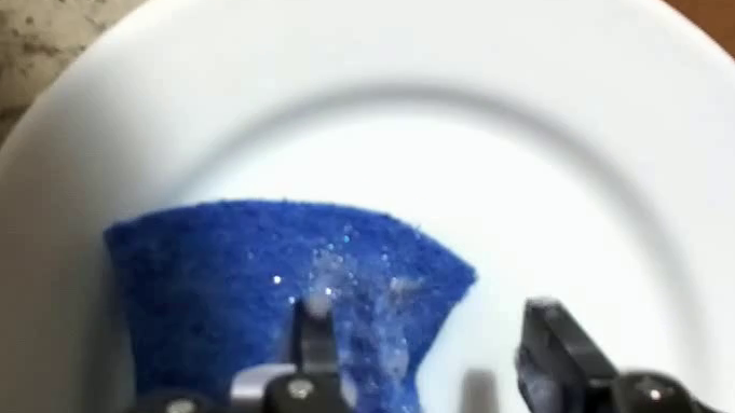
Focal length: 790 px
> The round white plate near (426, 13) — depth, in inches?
It's about 7.4 inches away.
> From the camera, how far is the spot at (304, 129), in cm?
18.6 centimeters.
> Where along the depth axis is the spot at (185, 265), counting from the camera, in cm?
The spot at (185, 265) sits about 16.3 centimeters away.
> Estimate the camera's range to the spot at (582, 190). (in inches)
Around 7.7 inches.
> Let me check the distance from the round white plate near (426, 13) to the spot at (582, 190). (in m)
0.055 meters or so.
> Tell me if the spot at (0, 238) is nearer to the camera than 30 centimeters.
Yes
